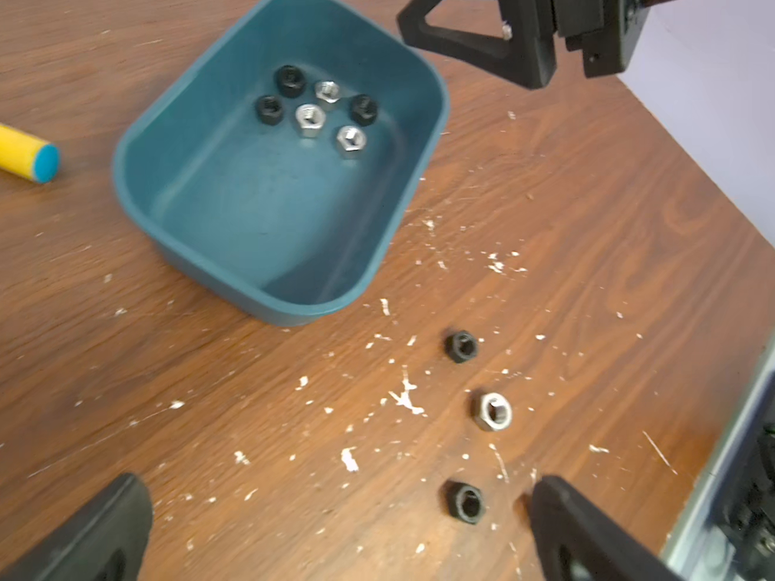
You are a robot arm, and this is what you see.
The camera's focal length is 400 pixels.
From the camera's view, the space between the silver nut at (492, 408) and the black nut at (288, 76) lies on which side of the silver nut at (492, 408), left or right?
left
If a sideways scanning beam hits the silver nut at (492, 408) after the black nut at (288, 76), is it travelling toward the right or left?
right
